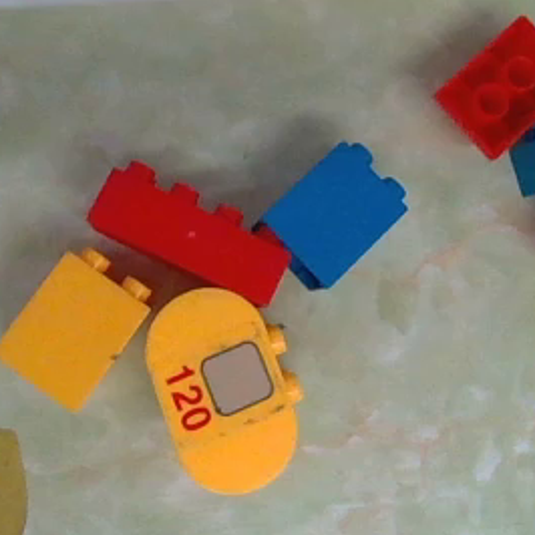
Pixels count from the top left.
Prompt: Once the picture is rotated 180 degrees, which would have the smaller top-origin y pixel value, the blue block at (332, 214) or the yellow block at (75, 328)?
Response: the yellow block

Prompt: If the camera were centred on the yellow block at (75, 328) and should pan to centre the red bar, which pan direction would be an error, right or left?
Response: left

Prompt: Reading the image from left to right, which do you come to first, the red bar or the yellow block at (75, 328)?
Response: the yellow block

Prompt: If you crop this photo from the top edge downward, is the yellow block at (75, 328) the last of the two to be cut away, compared with the red bar?
Response: yes

